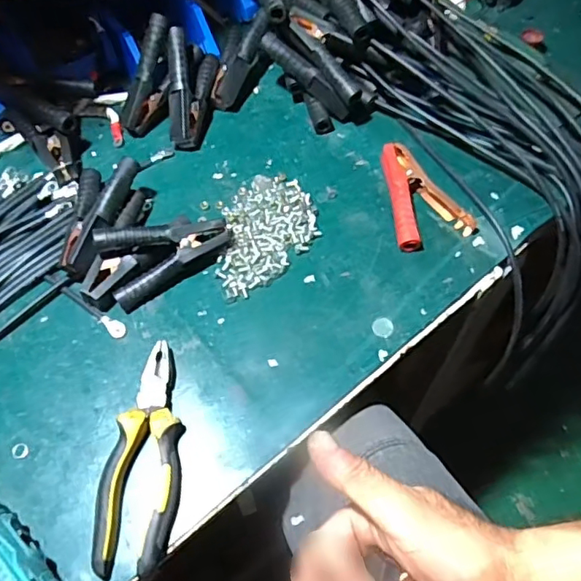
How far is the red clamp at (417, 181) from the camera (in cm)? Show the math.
Opposite edges: (395, 142), (417, 251)
True size ≈ 12.5 cm
Size in the image = √((417 - 395)² + (251 - 142)²) = 111 px
Focal length ≈ 550 px
Distance from the camera = focal length × true size / size in the image = 550 × 12.5 / 111 = 61.9 cm
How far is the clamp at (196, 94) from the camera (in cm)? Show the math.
Opposite edges: (179, 26), (181, 151)
True size ≈ 15.6 cm
Size in the image = √((181 - 179)² + (151 - 26)²) = 125 px
Distance from the camera = focal length × true size / size in the image = 550 × 15.6 / 125 = 68.6 cm
